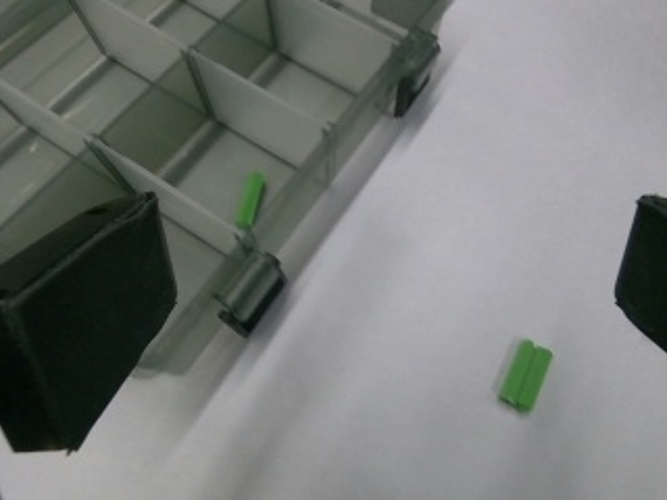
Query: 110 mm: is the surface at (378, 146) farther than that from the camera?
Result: Yes
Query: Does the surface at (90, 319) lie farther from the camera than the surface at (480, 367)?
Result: No
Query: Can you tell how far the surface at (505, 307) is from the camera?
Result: Approximately 178 mm
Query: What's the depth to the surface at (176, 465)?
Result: Approximately 157 mm
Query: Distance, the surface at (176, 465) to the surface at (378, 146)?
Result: Approximately 149 mm
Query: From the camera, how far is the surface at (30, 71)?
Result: Approximately 215 mm
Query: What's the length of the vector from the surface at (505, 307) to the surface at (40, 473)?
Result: Approximately 175 mm
